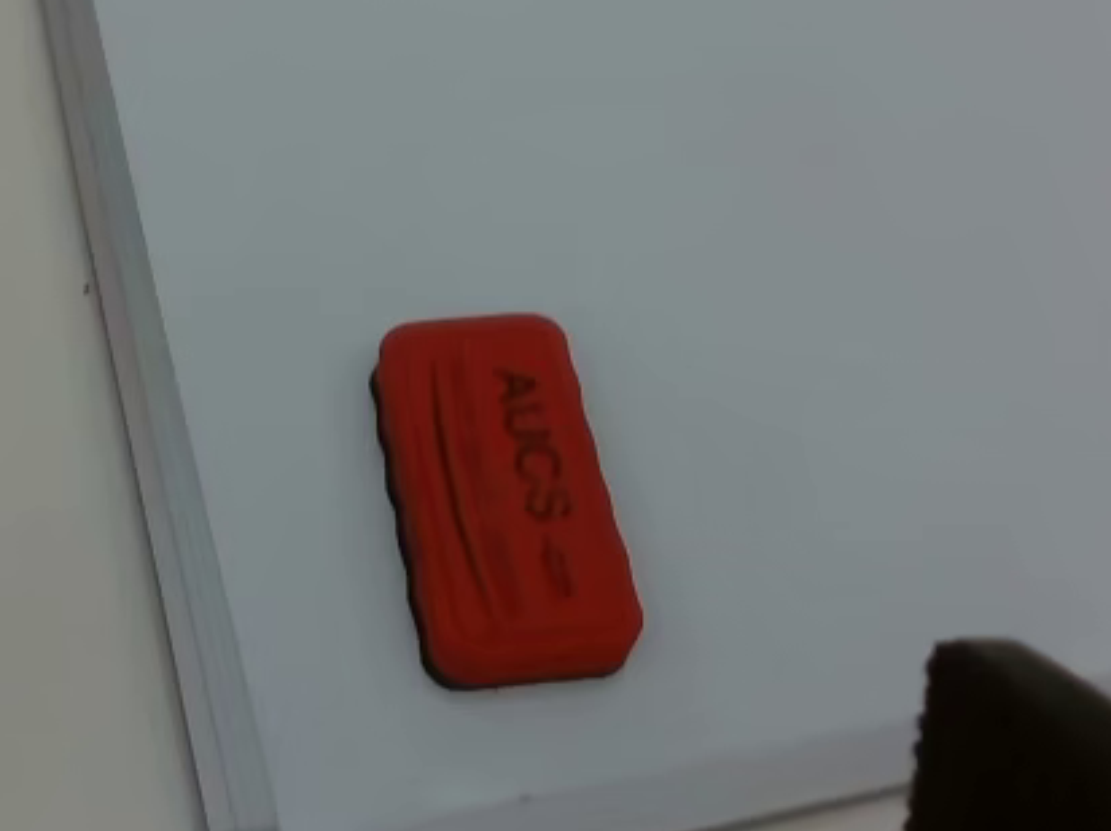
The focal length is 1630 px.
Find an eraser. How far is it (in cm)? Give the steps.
Position in the image: (509, 498)
Endpoints: (470, 317), (540, 682)
Apparent size = √((540 − 470)² + (682 − 317)²) = 372 px
Actual size ≈ 10.8 cm
Depth = focal length × actual size / apparent size = 1630 × 10.8 / 372 = 47.3 cm
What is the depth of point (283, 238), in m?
0.525
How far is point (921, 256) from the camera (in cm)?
54.5
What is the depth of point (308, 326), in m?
0.505
